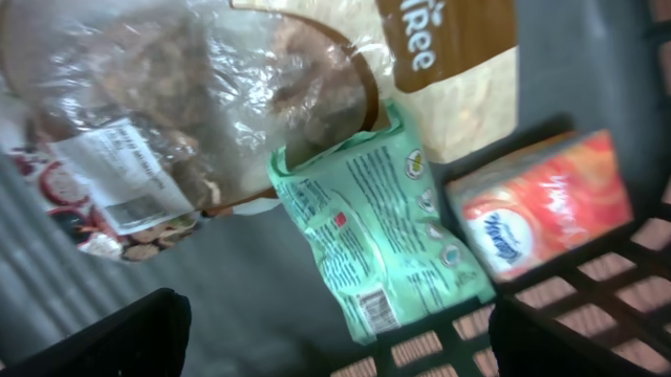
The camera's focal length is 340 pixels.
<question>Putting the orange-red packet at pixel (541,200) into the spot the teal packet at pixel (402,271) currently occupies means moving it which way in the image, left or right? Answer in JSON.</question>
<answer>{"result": "left"}</answer>
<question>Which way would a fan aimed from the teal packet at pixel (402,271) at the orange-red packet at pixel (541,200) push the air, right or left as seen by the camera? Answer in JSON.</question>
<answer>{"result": "right"}</answer>
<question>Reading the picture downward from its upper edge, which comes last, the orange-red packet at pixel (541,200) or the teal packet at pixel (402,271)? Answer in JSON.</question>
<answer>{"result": "the teal packet"}</answer>
